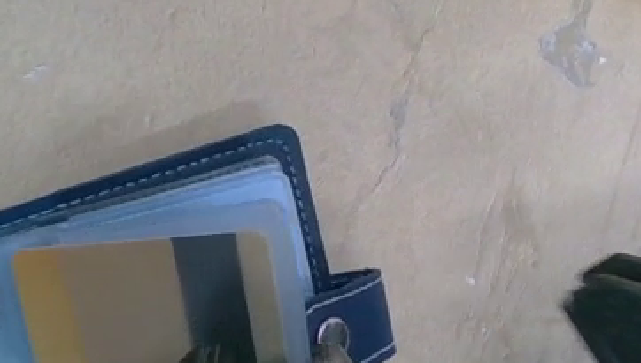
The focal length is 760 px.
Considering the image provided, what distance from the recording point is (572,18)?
0.860 feet

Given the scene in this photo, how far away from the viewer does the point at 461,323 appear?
0.247m

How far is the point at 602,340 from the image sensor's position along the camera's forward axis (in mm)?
170

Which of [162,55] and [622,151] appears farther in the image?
[622,151]

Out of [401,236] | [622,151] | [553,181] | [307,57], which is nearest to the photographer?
[307,57]

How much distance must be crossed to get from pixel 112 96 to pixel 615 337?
0.124m

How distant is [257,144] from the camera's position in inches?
7.47

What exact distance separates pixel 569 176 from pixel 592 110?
2.5cm

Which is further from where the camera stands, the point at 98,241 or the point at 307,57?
the point at 307,57

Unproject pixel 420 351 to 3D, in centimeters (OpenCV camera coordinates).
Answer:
(3.1, 5.4, 23.7)

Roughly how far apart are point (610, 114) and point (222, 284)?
18.3 cm

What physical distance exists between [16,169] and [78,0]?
0.122 feet

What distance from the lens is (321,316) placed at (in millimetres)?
171

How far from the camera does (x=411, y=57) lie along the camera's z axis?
0.219 m

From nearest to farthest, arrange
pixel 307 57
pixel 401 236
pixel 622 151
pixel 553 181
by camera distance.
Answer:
pixel 307 57 → pixel 401 236 → pixel 553 181 → pixel 622 151

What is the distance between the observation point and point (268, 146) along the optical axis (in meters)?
0.192

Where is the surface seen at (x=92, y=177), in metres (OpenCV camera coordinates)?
(-0.050, -0.001, 0.166)

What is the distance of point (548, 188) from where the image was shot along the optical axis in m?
0.266

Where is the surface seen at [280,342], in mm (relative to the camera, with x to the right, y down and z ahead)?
(-9, 34, 160)

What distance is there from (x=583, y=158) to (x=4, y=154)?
7.90 inches

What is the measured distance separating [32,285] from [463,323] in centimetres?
14.2

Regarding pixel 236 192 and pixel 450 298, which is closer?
pixel 236 192

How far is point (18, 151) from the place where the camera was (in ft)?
0.512
